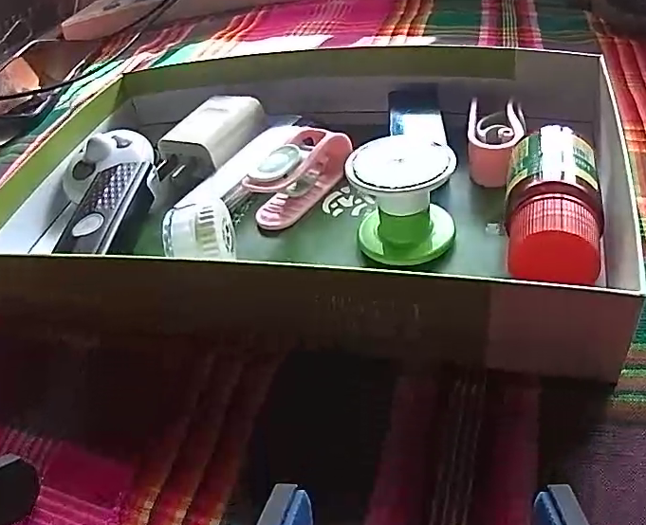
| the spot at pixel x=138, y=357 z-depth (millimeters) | 186 |
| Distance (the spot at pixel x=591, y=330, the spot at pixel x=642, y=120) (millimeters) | 166 |
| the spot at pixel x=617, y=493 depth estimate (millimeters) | 120 |
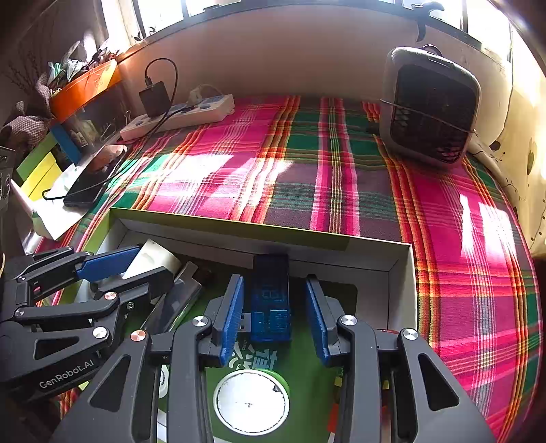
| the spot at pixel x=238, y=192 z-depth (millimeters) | 193 |
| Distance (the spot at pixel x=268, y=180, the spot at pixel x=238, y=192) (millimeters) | 31 |
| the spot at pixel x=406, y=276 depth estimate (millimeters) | 97 |
